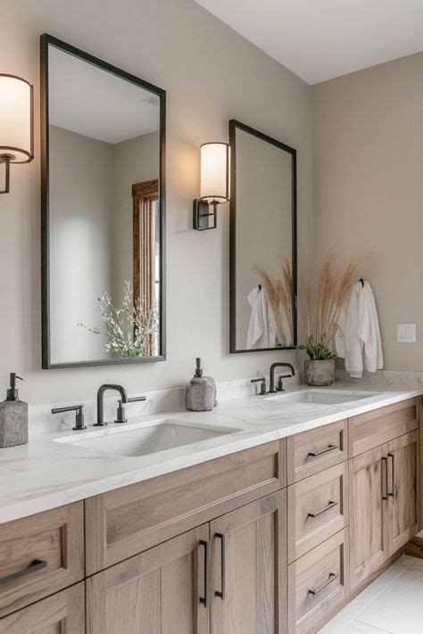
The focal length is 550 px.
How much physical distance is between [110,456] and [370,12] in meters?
2.40

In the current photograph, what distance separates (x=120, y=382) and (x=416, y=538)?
1.94m

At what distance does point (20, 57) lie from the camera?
1786mm

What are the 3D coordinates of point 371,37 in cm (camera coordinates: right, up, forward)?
(83, 145, 284)

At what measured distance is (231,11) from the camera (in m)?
2.58

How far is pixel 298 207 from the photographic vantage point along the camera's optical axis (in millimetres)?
3248

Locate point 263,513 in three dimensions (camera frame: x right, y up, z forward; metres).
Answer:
(0.17, -0.64, 1.79)

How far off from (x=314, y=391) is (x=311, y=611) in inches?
44.8

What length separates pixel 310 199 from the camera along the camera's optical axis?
3.36 meters

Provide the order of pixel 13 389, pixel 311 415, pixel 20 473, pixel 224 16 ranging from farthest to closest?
pixel 224 16, pixel 311 415, pixel 13 389, pixel 20 473

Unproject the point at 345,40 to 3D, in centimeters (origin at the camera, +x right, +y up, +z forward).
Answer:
(70, 145, 287)

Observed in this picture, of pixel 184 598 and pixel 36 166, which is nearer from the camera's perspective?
pixel 184 598

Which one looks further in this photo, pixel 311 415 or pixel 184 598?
pixel 311 415

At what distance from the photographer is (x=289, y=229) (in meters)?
3.12

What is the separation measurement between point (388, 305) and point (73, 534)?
7.73 ft

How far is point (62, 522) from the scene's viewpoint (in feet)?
3.83

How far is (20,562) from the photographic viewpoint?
3.60ft

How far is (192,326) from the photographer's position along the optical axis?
2.45 m

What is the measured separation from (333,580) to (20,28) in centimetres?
234

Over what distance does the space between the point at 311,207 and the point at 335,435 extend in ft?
5.37

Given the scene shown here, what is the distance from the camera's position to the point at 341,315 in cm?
318

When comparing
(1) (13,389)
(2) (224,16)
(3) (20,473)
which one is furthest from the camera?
(2) (224,16)

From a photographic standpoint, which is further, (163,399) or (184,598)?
(163,399)
